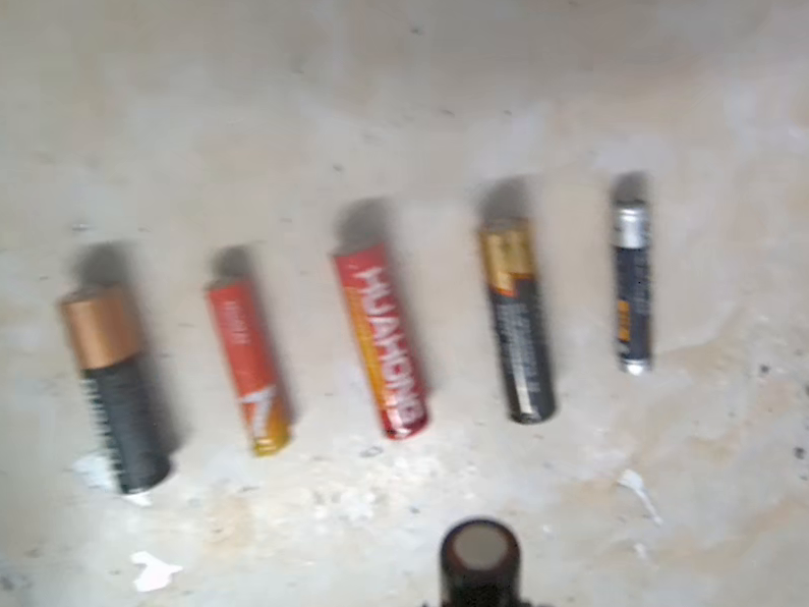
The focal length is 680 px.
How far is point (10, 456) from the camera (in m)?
0.179
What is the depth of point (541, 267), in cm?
18.1
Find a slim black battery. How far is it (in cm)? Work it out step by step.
Position in the image: (508, 236)
Edges: (502, 219), (534, 423)
Span in pixels = √((534 - 502)² + (423 - 219)²) = 206 px
Physical span ≈ 5.0 cm
Depth = focal length × physical span / span in pixels = 680 × 5.0 / 206 = 16.5 cm
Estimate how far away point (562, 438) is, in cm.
19.4
